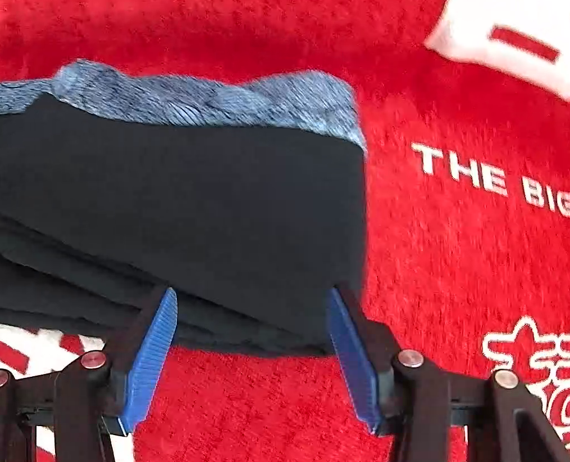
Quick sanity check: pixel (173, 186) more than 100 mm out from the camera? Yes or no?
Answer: Yes.
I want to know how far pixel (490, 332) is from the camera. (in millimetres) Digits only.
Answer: 189
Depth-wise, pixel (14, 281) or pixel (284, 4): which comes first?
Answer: pixel (14, 281)
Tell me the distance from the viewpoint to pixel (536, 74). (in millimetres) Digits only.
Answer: 201
